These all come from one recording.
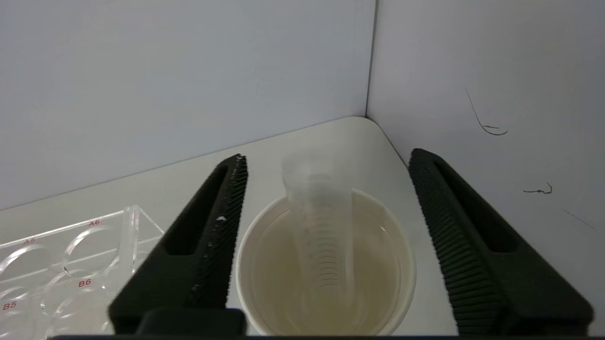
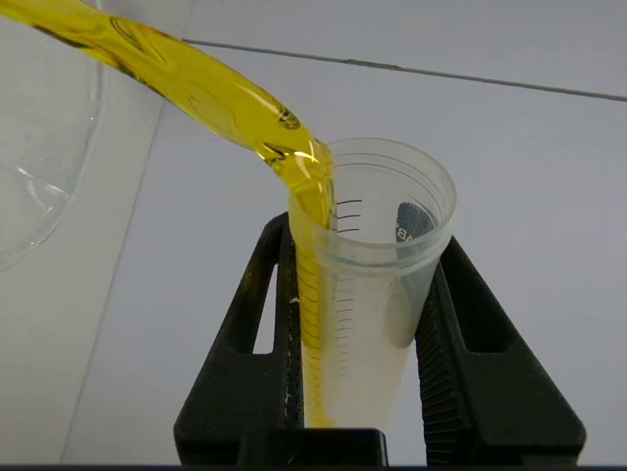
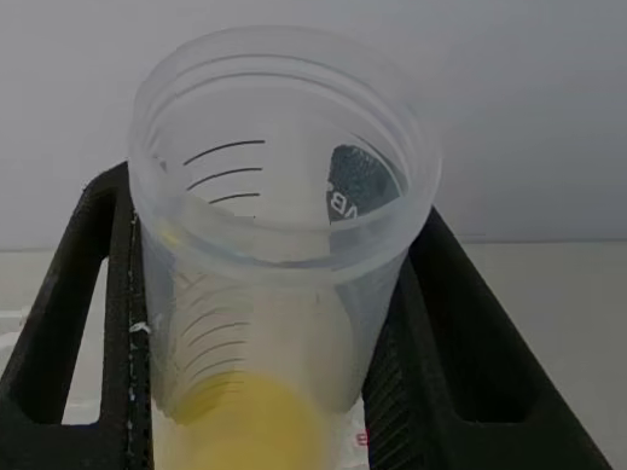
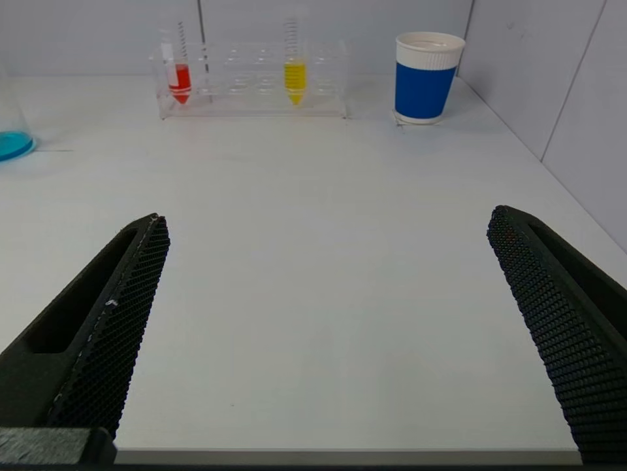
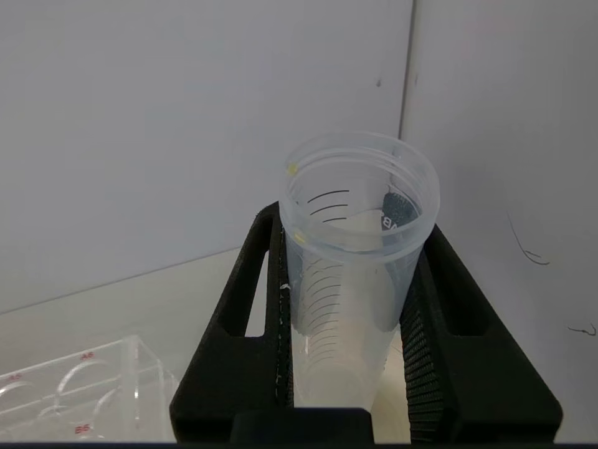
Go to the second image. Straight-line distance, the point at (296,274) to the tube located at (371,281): 28mm.
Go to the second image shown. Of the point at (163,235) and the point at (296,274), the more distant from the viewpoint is the point at (163,235).
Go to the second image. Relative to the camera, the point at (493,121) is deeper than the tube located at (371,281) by 244mm.
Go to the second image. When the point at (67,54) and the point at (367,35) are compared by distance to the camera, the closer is the point at (67,54).
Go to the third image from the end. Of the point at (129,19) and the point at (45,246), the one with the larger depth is the point at (45,246).
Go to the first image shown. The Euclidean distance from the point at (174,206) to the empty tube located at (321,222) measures 164mm.
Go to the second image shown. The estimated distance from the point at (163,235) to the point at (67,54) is 143mm.
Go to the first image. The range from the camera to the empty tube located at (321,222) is 158mm.
